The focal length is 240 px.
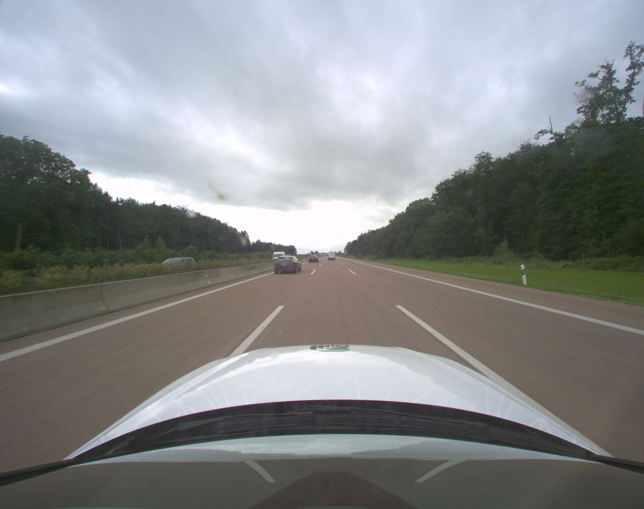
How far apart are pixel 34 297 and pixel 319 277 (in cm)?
1300

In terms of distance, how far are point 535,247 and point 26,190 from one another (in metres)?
101

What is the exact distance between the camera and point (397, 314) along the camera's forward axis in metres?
6.15

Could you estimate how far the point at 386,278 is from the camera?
1524 cm

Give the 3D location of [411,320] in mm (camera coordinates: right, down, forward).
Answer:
(1929, 1525, 5493)

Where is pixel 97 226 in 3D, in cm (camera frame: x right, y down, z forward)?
(-6446, -736, 6765)

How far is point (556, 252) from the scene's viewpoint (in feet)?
133

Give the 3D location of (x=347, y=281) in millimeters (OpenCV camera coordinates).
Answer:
(1217, 1606, 14010)

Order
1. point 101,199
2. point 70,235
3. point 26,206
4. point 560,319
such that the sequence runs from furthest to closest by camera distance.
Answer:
point 101,199 → point 70,235 → point 26,206 → point 560,319

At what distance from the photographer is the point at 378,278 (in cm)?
1514

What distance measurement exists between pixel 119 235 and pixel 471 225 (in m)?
102

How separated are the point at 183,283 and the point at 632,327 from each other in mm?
13393

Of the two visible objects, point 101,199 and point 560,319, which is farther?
point 101,199

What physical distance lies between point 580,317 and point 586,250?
132 feet

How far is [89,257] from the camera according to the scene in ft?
141

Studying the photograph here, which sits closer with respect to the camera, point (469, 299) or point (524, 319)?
point (524, 319)

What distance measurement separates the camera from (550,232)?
1596 inches

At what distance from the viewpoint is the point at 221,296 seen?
29.8 feet

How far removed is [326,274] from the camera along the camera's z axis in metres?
19.1

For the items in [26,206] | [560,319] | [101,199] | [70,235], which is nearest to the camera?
[560,319]

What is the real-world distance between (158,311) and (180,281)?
353 cm

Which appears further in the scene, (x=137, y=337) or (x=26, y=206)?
(x=26, y=206)

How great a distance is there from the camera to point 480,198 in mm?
62115
